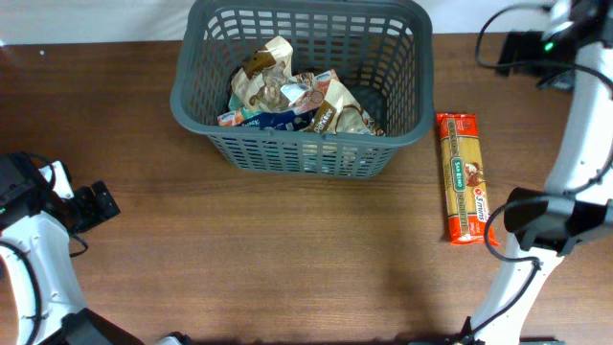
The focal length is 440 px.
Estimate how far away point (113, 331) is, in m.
0.435
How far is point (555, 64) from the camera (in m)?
0.610
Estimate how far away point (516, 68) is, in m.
0.653
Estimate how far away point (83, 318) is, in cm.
40.7
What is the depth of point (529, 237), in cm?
56.9
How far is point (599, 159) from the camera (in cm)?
48.8
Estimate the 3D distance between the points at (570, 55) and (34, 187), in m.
0.711
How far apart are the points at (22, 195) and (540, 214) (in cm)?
62.9
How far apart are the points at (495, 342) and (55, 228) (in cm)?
63.7
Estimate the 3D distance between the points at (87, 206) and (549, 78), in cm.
75.0
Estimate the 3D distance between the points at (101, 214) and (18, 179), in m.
0.152
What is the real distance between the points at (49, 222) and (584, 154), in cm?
62.7
